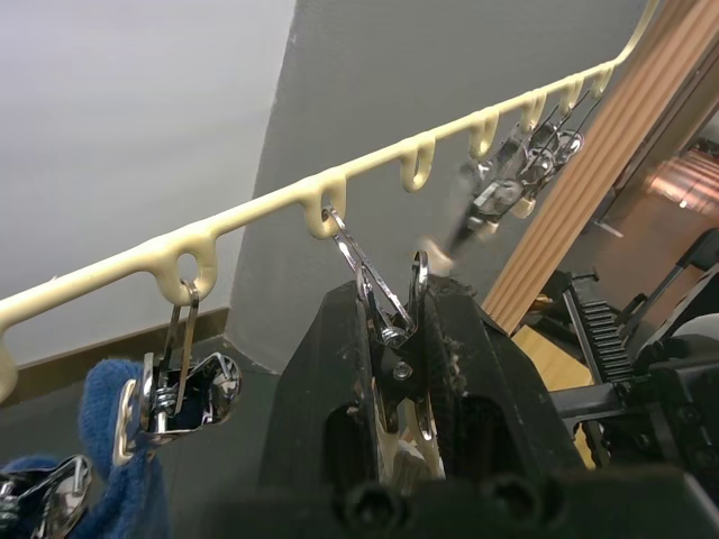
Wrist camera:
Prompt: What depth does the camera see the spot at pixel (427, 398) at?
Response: 9 cm

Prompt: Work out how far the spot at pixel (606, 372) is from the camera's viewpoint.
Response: 16 cm

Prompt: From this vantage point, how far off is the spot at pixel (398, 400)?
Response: 9 cm

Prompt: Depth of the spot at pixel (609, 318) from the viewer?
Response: 15 cm

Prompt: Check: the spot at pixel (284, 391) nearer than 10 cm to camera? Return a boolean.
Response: True

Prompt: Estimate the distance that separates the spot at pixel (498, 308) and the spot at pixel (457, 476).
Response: 45 cm

